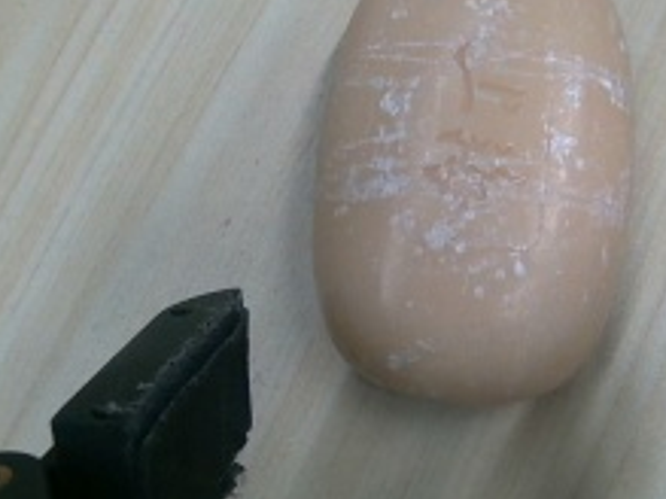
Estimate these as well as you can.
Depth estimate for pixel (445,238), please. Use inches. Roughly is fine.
4in

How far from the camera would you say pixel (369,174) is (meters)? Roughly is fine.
0.12m

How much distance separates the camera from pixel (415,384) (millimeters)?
113mm

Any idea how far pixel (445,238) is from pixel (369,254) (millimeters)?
13mm

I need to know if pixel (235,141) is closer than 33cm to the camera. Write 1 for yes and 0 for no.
1

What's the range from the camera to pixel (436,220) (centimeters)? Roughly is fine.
11cm

